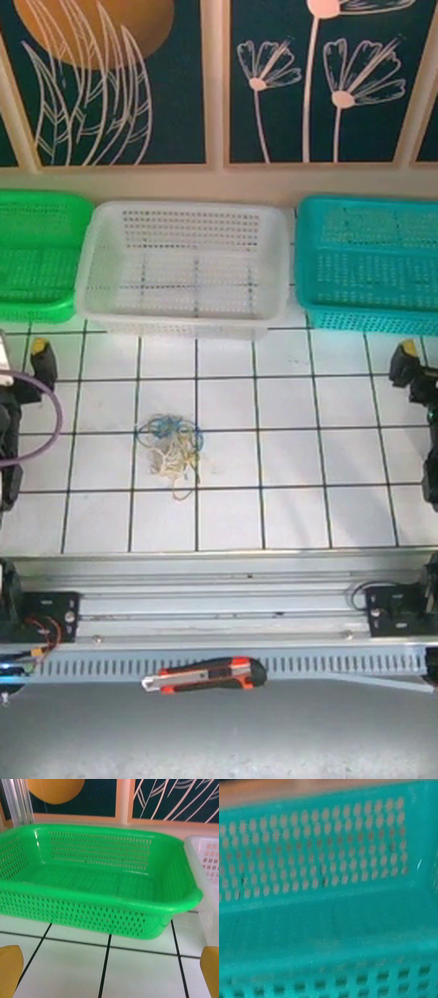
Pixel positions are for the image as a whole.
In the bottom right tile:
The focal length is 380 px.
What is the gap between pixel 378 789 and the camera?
37.4 centimetres

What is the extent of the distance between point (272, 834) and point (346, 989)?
9.11 inches

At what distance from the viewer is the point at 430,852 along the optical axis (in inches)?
14.95

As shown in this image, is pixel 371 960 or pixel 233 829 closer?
pixel 371 960

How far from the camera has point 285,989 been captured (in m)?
0.189

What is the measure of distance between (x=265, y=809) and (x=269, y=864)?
0.182ft

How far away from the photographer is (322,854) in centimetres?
39.4

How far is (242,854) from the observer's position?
391 mm

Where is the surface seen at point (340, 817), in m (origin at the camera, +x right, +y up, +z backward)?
(0.012, 0.070, -0.382)

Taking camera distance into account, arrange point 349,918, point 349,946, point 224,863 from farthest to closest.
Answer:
point 224,863, point 349,918, point 349,946

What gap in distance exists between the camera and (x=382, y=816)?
38.3 centimetres

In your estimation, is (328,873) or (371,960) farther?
(328,873)

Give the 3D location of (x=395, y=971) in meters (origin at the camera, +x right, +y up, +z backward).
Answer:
(0.033, -0.041, -0.182)

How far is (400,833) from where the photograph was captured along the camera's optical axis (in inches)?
15.29

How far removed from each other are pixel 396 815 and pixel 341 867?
7.6cm

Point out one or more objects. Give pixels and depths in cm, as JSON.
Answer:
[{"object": "teal basket", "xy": [310, 931], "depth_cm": 35.3}]

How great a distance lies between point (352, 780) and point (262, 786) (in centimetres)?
11.1

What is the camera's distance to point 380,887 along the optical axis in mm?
399
